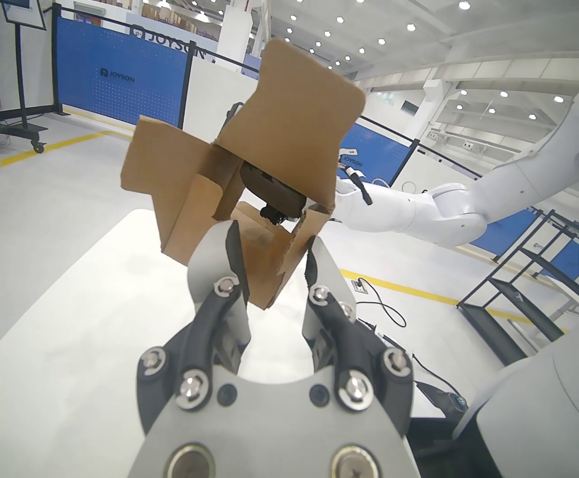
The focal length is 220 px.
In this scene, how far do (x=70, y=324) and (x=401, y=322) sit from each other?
5.952 ft

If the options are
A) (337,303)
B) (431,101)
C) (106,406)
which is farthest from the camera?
(431,101)

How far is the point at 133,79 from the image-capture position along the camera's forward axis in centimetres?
233.4

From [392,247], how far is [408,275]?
528 millimetres

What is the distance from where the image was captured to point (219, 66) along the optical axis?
2.30 metres

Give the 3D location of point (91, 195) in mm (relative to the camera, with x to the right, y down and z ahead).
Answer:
(-1314, -338, 1474)

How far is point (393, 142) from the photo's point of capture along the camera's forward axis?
271.3 centimetres

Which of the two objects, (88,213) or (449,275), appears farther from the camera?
(449,275)

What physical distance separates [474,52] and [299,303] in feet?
19.66

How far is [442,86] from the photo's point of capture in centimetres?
419.7

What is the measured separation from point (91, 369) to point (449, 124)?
668.5 cm

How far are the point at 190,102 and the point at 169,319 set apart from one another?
293.4 centimetres

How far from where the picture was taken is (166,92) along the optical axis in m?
2.43

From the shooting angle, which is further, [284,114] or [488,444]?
[488,444]

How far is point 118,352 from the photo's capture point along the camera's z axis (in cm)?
28.2

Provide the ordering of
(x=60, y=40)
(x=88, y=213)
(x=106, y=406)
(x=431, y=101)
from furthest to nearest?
(x=431, y=101), (x=60, y=40), (x=88, y=213), (x=106, y=406)

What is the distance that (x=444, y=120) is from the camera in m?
4.78

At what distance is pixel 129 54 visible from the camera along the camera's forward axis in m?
2.19

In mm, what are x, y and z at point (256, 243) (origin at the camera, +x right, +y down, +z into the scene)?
(-12, 1, 134)

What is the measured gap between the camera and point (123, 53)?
2174mm

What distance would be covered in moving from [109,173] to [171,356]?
7.587 feet

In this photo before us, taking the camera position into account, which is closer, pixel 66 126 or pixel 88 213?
pixel 88 213

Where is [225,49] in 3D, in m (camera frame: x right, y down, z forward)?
(-0.915, -3.436, 3.662)
